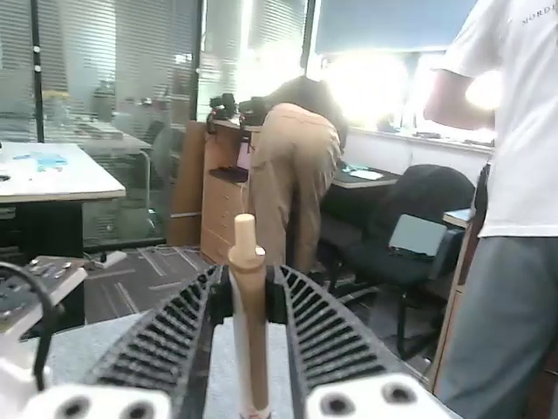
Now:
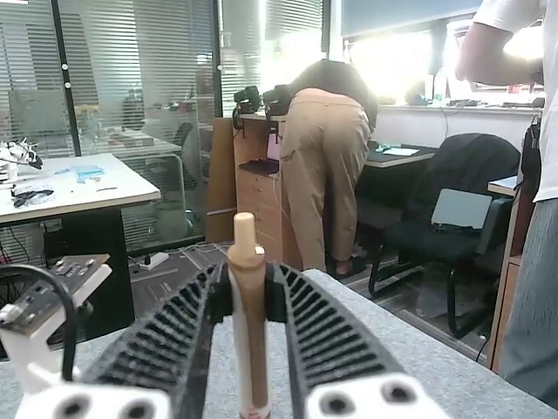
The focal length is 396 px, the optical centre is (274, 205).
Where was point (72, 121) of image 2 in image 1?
[38, 106]
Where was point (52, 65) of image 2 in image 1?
[22, 45]
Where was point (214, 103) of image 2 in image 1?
[189, 105]
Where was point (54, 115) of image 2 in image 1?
[18, 97]
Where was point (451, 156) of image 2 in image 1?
[412, 184]
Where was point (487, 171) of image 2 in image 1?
[444, 202]
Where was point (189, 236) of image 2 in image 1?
[149, 237]
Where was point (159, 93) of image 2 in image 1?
[133, 88]
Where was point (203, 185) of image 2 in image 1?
[170, 186]
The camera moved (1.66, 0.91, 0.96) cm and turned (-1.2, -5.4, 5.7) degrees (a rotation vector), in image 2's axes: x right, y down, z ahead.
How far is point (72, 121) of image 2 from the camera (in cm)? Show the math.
In image 1: (38, 106)
Lens distortion: small
With the camera's turn undone = (38, 106) rotated by (1.2, 5.4, -5.7) degrees = (77, 123)
Shift in x = 77 - 72 = 5 px, too small to triangulate
Estimated depth: about 199.2 cm
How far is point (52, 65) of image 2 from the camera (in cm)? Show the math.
In image 1: (22, 45)
Lens distortion: small
With the camera's turn undone = (22, 45) rotated by (1.2, 5.4, -5.7) degrees = (56, 67)
Shift in x = 56 - 52 = 4 px, too small to triangulate
Estimated depth: about 189.7 cm
